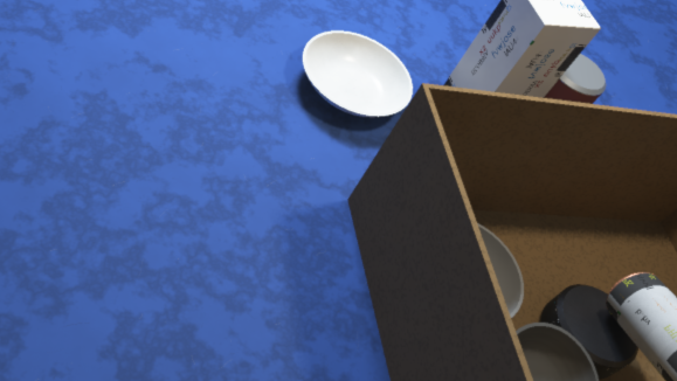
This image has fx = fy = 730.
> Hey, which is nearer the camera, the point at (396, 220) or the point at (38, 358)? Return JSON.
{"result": "point at (38, 358)"}
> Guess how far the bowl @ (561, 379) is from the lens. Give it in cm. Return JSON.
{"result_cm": 68.7}
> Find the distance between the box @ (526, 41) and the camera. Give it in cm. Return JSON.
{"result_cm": 72.9}
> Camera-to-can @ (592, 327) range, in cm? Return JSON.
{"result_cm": 70.8}
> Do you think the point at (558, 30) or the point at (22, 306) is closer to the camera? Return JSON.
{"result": "point at (22, 306)"}
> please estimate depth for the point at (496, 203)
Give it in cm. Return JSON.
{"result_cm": 79.5}
